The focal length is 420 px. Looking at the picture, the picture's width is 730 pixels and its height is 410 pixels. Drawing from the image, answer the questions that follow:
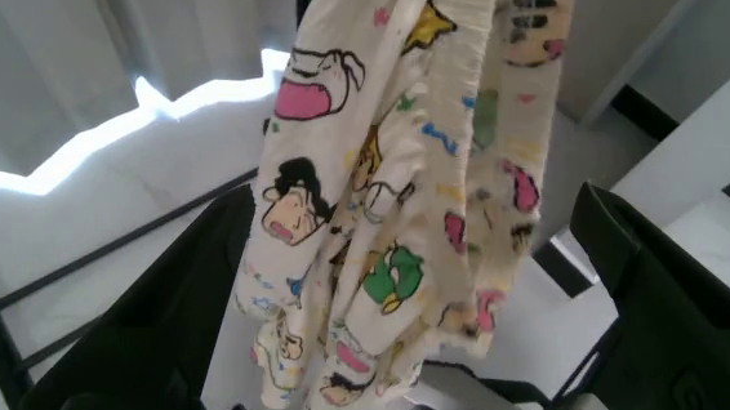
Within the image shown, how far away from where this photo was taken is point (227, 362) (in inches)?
33.22

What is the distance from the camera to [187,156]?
3.555 ft

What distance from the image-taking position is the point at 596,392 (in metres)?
0.401

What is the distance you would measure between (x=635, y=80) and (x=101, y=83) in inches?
61.05

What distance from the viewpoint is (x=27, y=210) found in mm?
940

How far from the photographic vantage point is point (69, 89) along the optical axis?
3.058 ft

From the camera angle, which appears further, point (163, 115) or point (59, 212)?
point (163, 115)

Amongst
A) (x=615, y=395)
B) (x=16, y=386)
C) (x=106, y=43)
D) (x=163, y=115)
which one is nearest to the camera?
(x=615, y=395)

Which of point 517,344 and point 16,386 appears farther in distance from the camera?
point 517,344

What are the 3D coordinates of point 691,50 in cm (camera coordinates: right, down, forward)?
(96.4, -45.5, 119.6)

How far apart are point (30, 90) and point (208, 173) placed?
0.381m

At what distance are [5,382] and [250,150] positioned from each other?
2.216 ft

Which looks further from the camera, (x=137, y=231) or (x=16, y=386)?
(x=137, y=231)

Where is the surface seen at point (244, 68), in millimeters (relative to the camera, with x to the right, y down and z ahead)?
(-334, -378, 1179)

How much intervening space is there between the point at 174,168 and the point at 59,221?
26.4 centimetres

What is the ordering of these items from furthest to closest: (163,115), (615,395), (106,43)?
(163,115)
(106,43)
(615,395)

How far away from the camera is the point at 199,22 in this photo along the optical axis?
1014 millimetres

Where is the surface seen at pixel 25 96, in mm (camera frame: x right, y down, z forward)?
(-692, -222, 876)

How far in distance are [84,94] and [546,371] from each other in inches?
47.92

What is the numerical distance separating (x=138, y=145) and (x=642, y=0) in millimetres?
1395

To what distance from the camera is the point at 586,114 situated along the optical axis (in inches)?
54.08

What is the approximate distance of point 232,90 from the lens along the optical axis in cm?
120.3

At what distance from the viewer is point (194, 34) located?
102.9 cm
